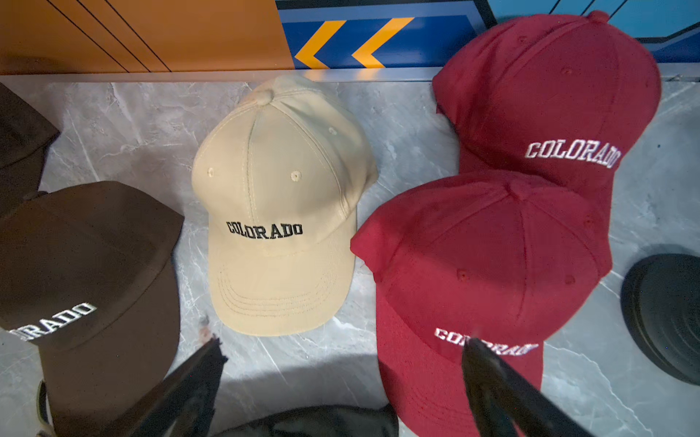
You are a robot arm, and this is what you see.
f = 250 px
Compared with the jaws, the black brim at pixel 98,377 is off to the left.
Aligning the claw with the beige cap at pixel 285,167 in the gripper's frame takes 5.1 cm left and 2.6 cm up.
The black brim at pixel 98,377 appears at a camera distance of 24.4 cm.
Relative to where the jaws point in the wrist view, the black brim at pixel 98,377 is 15.8 cm down.
